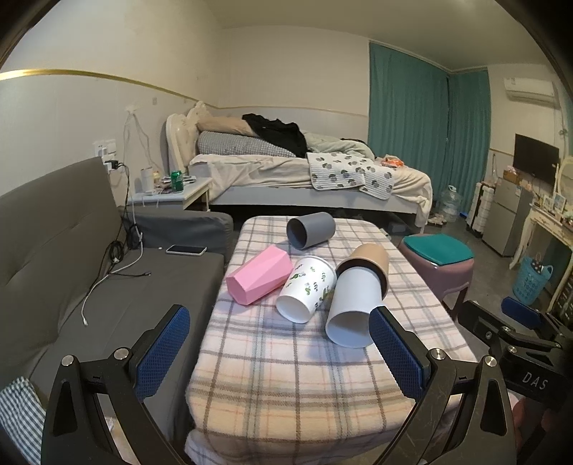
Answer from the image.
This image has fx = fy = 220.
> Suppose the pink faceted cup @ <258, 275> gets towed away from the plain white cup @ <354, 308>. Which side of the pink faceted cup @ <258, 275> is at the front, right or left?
Left.
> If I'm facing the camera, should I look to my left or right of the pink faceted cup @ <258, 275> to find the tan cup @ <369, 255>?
Left.
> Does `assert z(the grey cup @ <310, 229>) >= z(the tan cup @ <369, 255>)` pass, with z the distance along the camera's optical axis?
Yes.
